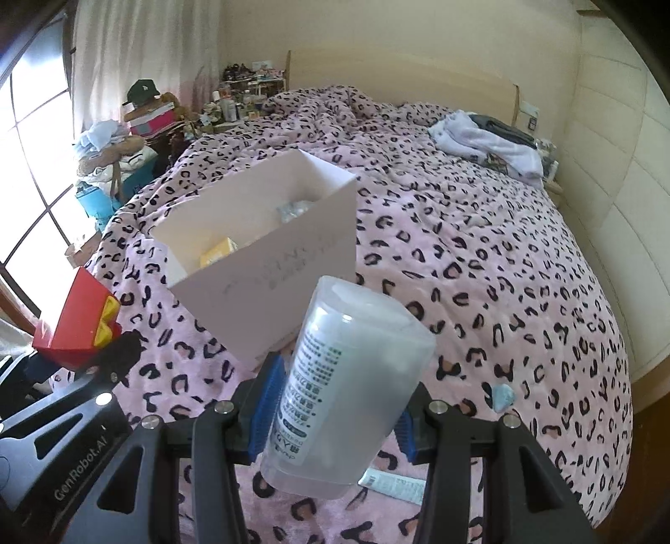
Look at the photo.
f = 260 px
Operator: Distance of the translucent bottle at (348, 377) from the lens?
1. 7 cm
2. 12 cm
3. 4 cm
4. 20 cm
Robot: 1
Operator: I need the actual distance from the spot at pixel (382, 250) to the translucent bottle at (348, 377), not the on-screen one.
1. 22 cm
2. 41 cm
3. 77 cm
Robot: 2
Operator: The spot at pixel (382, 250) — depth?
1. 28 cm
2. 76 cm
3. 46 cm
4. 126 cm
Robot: 3
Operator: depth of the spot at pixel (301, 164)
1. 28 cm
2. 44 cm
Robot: 1
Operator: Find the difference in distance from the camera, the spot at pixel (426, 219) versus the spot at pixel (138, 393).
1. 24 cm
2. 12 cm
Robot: 1
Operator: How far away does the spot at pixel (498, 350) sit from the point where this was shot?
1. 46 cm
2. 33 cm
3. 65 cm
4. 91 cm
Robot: 2
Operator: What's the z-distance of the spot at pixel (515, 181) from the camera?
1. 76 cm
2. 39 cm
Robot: 1
